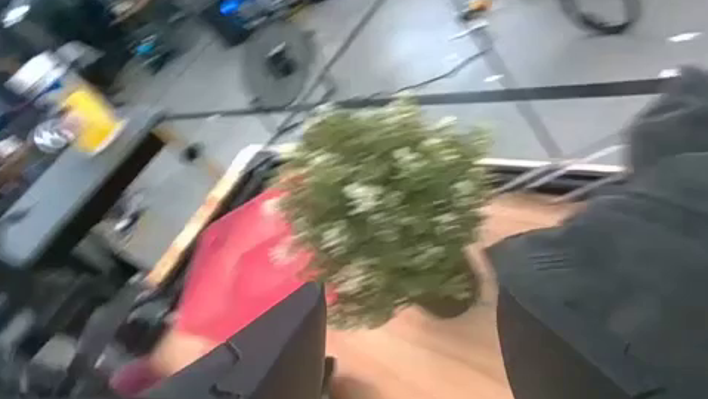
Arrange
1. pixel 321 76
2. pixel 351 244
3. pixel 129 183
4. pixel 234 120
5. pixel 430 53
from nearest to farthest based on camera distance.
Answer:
pixel 351 244
pixel 129 183
pixel 430 53
pixel 321 76
pixel 234 120

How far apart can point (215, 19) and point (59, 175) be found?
15.303ft

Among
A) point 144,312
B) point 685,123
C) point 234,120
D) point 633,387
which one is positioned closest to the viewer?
point 633,387

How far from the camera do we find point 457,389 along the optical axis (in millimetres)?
402

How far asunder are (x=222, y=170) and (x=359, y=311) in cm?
123.1

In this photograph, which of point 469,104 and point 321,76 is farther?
point 321,76

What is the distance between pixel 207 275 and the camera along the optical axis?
685 millimetres

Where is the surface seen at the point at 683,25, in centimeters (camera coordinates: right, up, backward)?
(117.9, 62.1, -169.1)

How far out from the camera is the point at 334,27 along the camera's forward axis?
12.531 feet

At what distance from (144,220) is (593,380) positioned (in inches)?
155.43

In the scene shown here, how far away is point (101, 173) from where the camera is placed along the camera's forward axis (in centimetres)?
102.8

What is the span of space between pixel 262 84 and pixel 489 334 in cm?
286.3

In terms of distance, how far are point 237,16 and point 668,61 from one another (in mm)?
4593

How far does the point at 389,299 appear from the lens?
0.34 meters

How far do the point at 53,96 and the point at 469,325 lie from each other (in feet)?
3.32

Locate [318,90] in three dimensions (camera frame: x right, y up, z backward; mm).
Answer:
(-235, 725, -3265)

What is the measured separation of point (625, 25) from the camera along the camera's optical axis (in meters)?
1.87

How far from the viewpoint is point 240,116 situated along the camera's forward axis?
156.42 inches

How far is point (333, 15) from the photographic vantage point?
4.01 meters

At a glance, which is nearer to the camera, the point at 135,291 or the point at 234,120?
the point at 135,291

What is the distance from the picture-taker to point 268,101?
123.13 inches

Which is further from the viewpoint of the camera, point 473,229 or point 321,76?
point 321,76

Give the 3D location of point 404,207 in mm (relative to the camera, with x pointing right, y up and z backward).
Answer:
(34, -6, -323)
